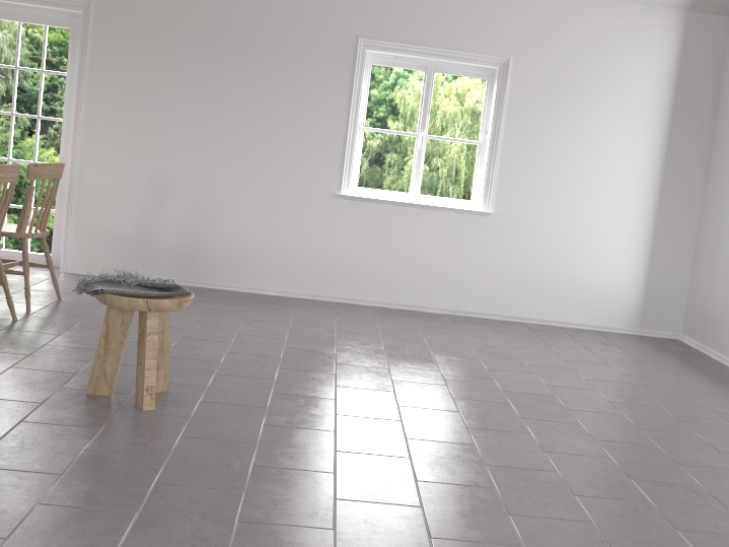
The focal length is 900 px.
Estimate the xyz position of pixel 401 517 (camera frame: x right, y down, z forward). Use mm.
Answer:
(123, 811, 3018)

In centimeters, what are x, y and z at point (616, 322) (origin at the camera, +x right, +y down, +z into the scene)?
(207, 40, 730)

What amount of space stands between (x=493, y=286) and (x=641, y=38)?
2.30 meters

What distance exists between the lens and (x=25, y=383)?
406cm

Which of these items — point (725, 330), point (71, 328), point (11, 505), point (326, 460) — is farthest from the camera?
point (725, 330)

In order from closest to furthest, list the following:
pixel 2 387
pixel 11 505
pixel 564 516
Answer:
pixel 11 505
pixel 564 516
pixel 2 387

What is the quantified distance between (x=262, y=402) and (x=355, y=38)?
146 inches

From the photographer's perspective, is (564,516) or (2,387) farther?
(2,387)

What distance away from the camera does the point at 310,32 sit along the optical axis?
6.93 meters

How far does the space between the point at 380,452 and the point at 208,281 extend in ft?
12.4

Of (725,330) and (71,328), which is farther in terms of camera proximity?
(725,330)

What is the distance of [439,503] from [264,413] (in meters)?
1.11

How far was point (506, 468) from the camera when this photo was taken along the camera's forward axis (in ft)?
11.9

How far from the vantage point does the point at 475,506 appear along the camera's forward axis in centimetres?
318

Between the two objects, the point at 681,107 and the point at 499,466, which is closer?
the point at 499,466

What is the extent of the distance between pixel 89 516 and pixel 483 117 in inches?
205

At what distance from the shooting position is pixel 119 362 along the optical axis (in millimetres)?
3993

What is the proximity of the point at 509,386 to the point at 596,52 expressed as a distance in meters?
3.26

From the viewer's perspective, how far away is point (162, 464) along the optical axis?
326cm

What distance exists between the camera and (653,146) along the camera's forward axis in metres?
7.12

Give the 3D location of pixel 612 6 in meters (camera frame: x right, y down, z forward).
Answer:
(1.96, -2.11, 6.97)

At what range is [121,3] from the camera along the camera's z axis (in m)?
6.86

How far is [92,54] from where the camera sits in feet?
22.6
